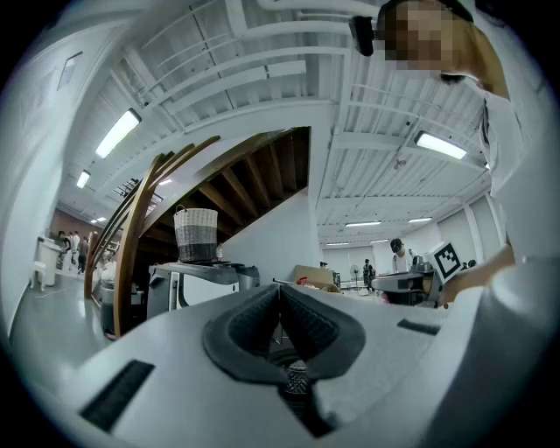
camera to the spot at (362, 206) distance pls
Use cm. A rough figure will do. Use a full sentence.
The spot at (362, 206) has a depth from the camera of 316 cm.
Guess how far the spot at (252, 276) is from the lens. Use cm. A rough figure will do. Use a full sentence.
The spot at (252, 276) lies at roughly 159 cm from the camera.
What is the depth value of the spot at (196, 290) (cm)? A rough figure will do. Use a full sentence.
Measured from the camera, the spot at (196, 290) is 73 cm away.
Say whether the spot at (301, 165) is located less than 100 cm from the camera that shot this.
no
Which has the lower depth value, the spot at (368, 151) or the spot at (190, 174)? Use a full sentence.
Looking at the spot at (368, 151) and the spot at (190, 174), the camera sits closer to the spot at (190, 174).
